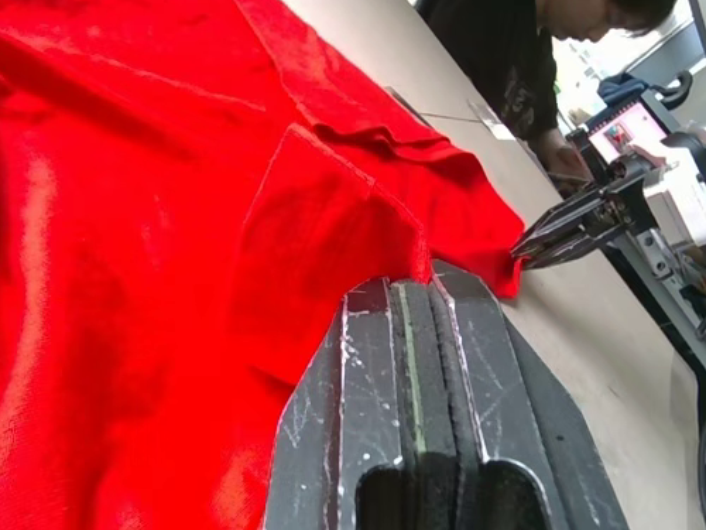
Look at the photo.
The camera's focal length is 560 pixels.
**Question:** More than 10 cm between the camera and the spot at pixel (459, 382)?
**Answer:** nope

**Question:** From the camera, how far is the spot at pixel (600, 290)? Give it in centimeters.
**Answer:** 56.5

**Question:** camera to the spot at pixel (178, 411) longer than camera to the spot at pixel (688, 212)?
**Answer:** nope

**Question:** the depth at the spot at pixel (184, 515)? Give it in centimeters.
**Answer:** 14.0

**Question:** Compare the depth of the spot at pixel (26, 375) and the spot at pixel (459, 74); which is closer to the camera?
**Answer:** spot at pixel (26, 375)

**Question:** In three-dimensional space, how far apart are the spot at pixel (688, 212) and the spot at pixel (459, 74)? Give it in centimeters.
**Answer:** 43.4

**Question:** Measure the straight-line distance from the spot at pixel (600, 290) to the spot at pixel (459, 382). Give it in centimeters.
**Answer:** 55.6

